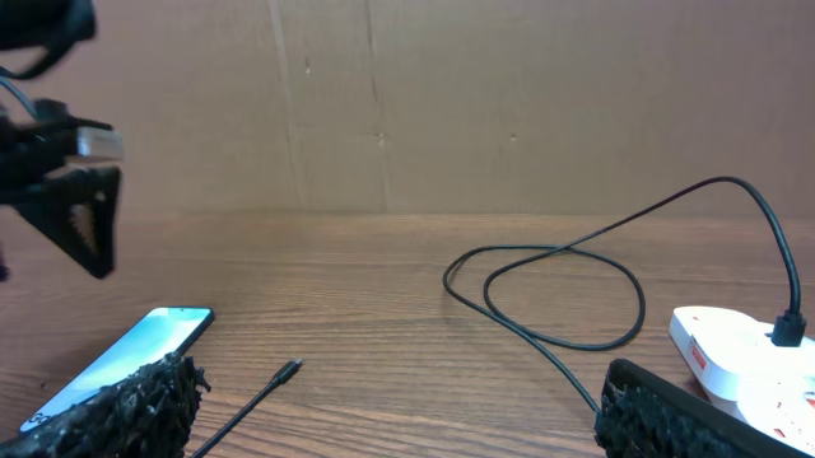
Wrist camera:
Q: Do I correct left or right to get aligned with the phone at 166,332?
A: Left
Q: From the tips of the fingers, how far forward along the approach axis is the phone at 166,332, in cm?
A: 25.2 cm
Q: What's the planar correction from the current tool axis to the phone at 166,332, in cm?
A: 23.7 cm to the left; 19.2 cm down
